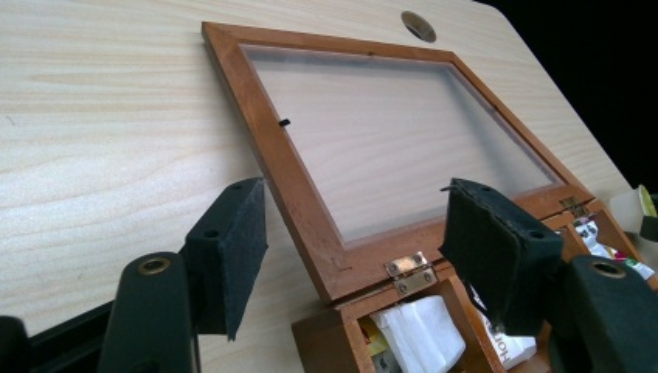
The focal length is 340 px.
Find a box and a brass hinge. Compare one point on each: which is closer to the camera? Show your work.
Box: at (376, 120), depth ≈ 27.1 cm
Brass hinge: at (410, 269), depth ≈ 15.2 cm
Depths: 15.2 < 27.1
Closer: brass hinge
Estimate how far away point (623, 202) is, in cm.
37.2
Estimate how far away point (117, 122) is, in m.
0.176
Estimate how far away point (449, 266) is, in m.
0.161
